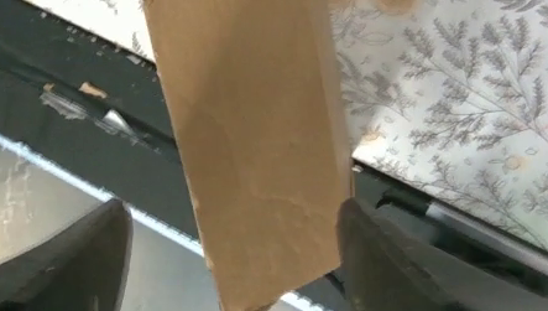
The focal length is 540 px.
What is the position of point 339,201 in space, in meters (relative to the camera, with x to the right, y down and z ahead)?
(0.026, 0.018, 0.218)

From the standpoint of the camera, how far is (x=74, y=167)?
17.86 inches

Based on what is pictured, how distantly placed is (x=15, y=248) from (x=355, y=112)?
1.134ft

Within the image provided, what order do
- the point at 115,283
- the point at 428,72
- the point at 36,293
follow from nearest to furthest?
the point at 36,293 → the point at 115,283 → the point at 428,72

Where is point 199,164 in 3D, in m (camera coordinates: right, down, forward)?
(-0.028, 0.003, 0.196)

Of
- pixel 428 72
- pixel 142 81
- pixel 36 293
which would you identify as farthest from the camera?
pixel 142 81

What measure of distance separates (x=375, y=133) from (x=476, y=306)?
0.319 meters

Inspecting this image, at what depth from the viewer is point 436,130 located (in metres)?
0.378

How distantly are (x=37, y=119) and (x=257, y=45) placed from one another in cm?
32.3

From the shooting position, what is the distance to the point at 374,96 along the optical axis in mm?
381

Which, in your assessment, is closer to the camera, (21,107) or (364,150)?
(364,150)

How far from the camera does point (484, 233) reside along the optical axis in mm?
390

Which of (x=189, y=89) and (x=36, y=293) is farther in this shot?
(x=189, y=89)

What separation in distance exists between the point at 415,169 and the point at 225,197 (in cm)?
22.3

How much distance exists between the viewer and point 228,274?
0.655 feet

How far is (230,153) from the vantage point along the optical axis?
19.9 centimetres

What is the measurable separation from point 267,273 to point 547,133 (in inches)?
9.73

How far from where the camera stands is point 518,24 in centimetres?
34.8

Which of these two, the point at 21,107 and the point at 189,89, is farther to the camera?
the point at 21,107

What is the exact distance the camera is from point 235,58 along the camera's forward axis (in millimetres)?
194

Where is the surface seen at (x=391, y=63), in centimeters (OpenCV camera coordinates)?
(8.0, -6.3, 37.2)

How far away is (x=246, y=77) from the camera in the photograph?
19.7 centimetres

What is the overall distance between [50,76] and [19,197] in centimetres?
12.2
